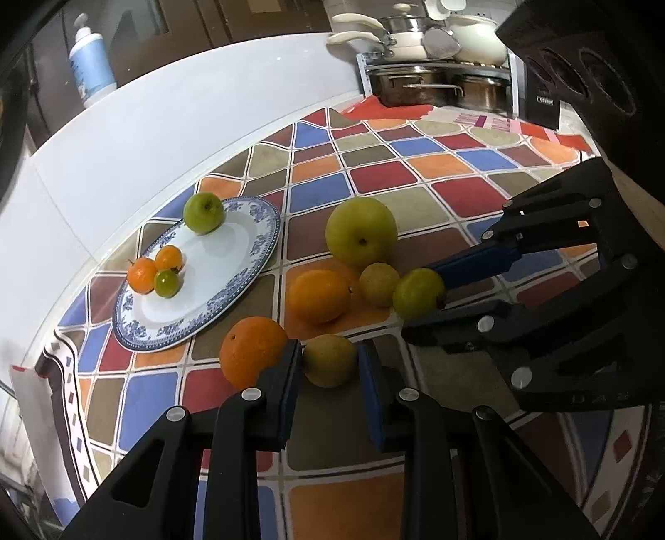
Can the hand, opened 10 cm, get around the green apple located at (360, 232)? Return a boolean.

True

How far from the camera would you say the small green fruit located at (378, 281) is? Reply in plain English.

Looking through the camera, the small green fruit located at (378, 281) is about 14.3 cm away.

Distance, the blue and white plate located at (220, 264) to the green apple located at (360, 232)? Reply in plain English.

The 3D distance between the blue and white plate located at (220, 264) and the green apple located at (360, 232) comes to 14.4 cm.

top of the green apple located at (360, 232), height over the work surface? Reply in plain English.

The top of the green apple located at (360, 232) is 4.5 cm above the work surface.

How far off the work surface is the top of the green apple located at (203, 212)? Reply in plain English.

The top of the green apple located at (203, 212) is 4.5 cm above the work surface.

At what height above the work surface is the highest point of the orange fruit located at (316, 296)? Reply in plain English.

Measured up from the work surface, the highest point of the orange fruit located at (316, 296) is at 2.7 cm.

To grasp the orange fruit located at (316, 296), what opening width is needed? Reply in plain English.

The real-world width of the orange fruit located at (316, 296) is close to 3.7 cm.

